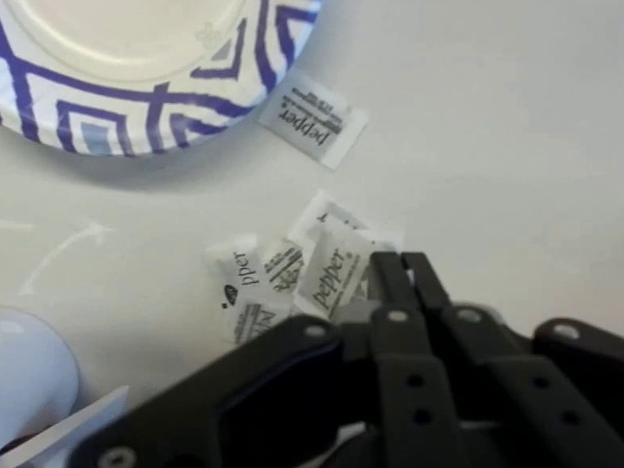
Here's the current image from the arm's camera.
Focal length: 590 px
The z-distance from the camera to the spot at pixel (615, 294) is 10.7 inches.
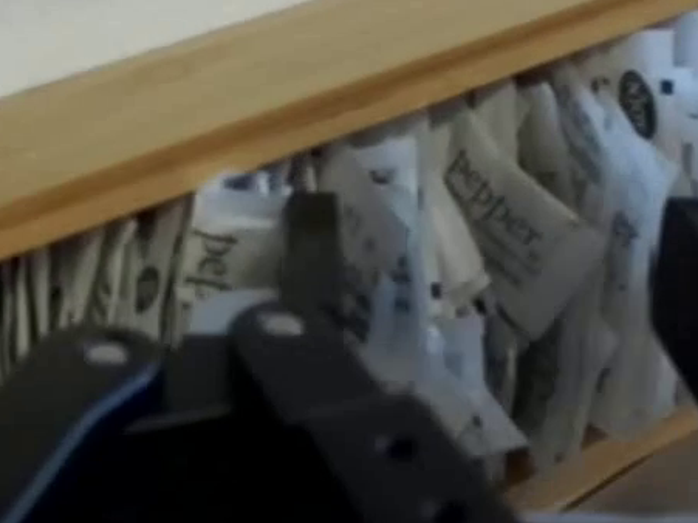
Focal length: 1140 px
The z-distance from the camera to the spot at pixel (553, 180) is 7.5 inches.
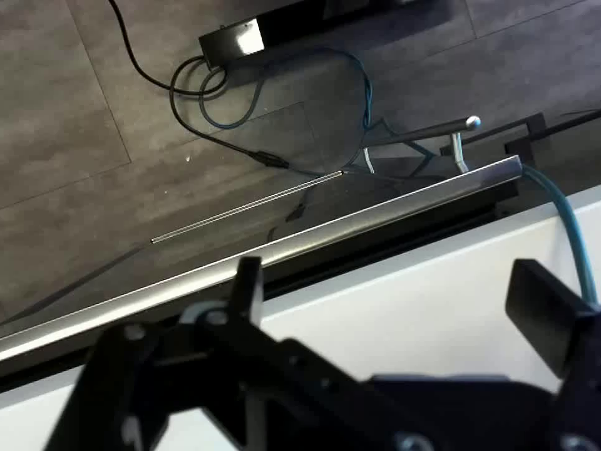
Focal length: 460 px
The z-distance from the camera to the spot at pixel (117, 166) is 49.6 inches.
